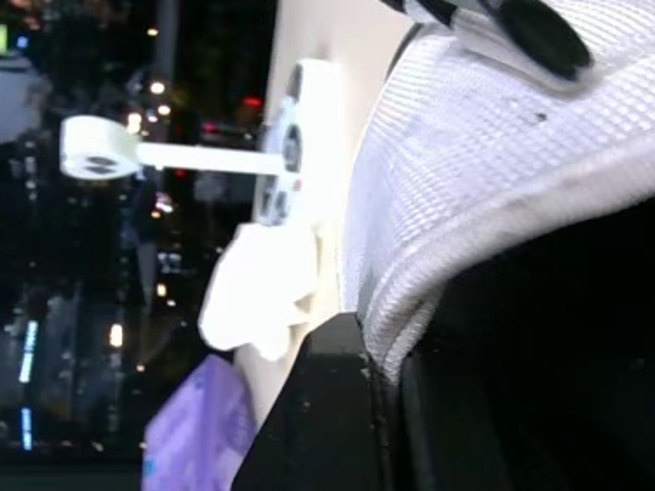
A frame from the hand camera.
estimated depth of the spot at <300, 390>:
7 cm
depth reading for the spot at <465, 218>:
7 cm
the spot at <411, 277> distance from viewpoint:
7 cm
